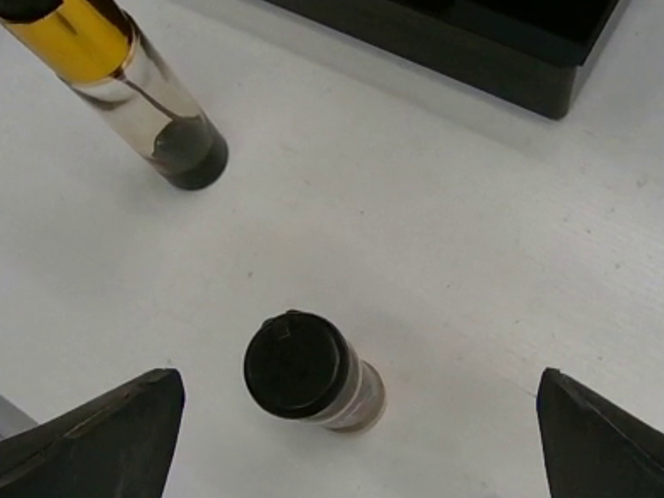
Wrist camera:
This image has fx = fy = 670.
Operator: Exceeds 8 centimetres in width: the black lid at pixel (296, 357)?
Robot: nope
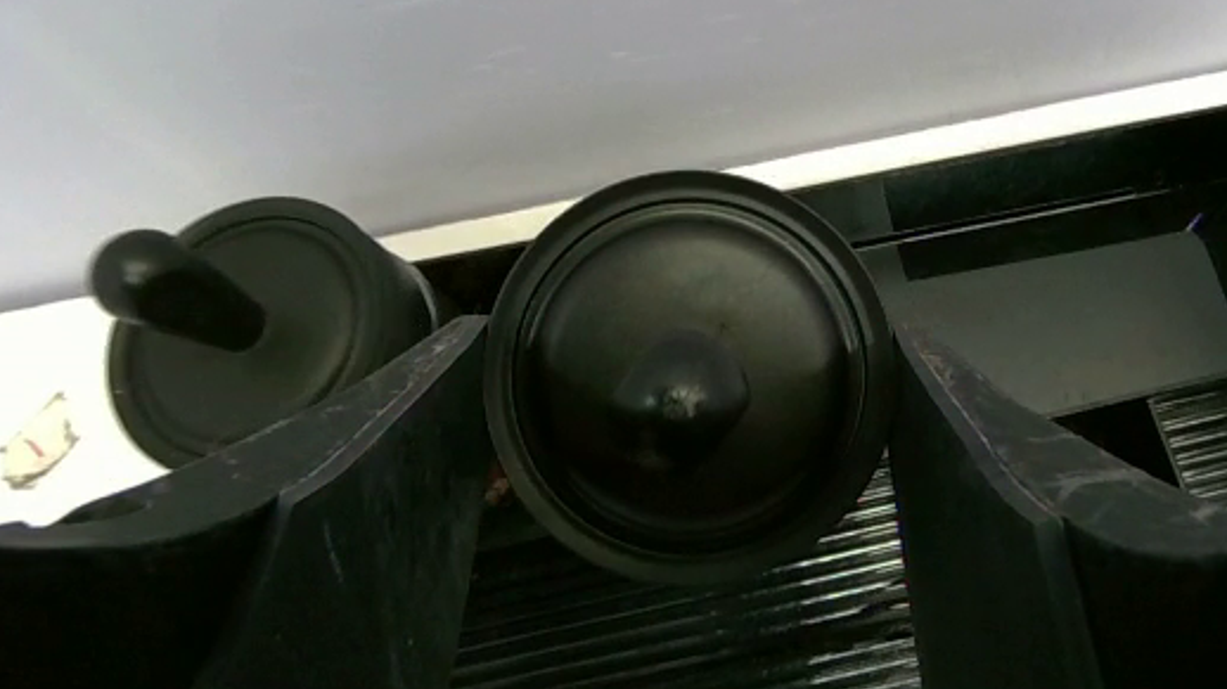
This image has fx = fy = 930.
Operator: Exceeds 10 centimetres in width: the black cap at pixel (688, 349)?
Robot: nope
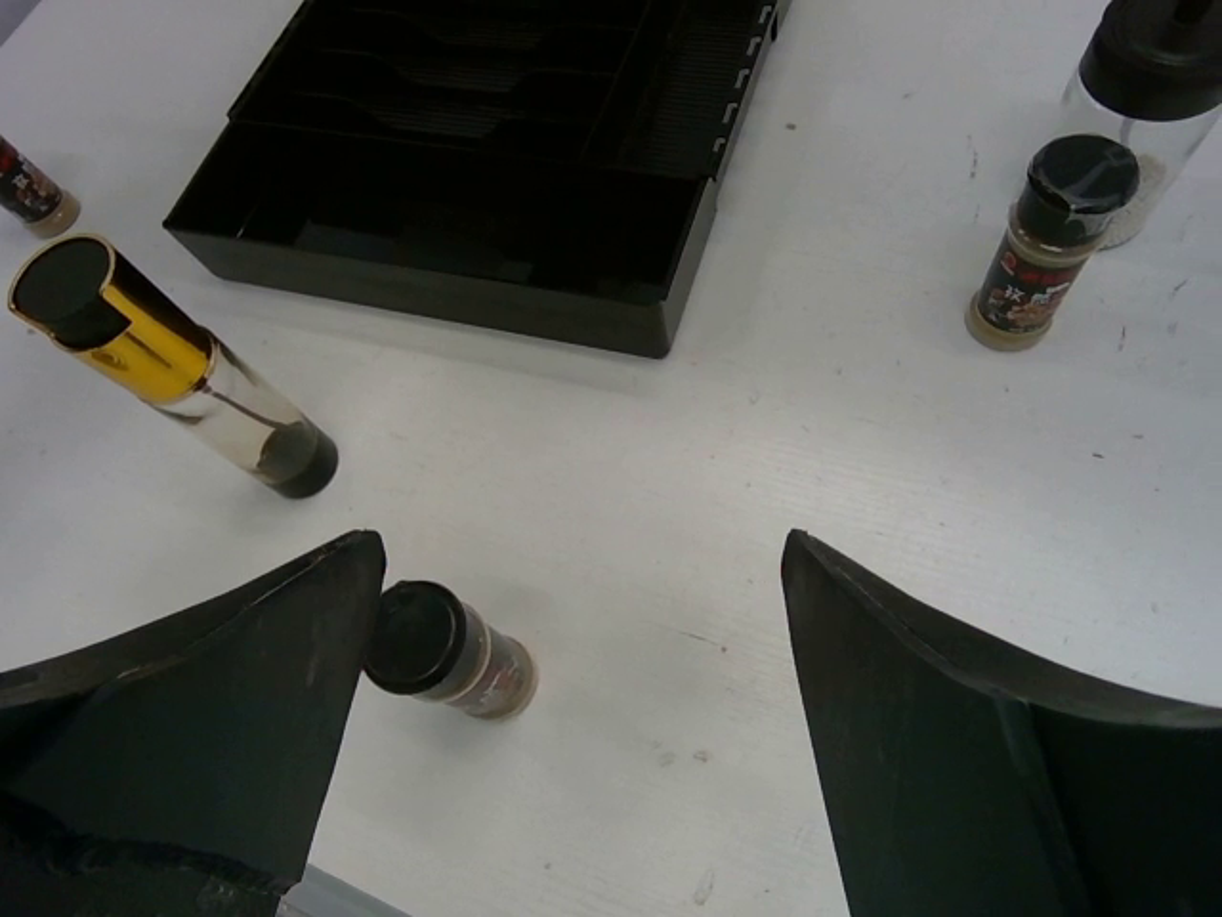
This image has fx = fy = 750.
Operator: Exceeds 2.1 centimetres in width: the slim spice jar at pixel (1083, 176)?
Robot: yep
